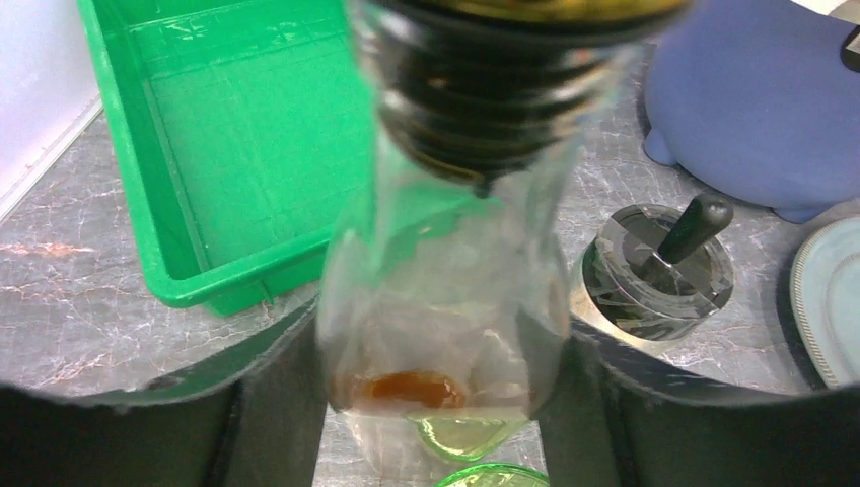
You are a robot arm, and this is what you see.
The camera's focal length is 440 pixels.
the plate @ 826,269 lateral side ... Right
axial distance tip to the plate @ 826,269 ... 11 centimeters
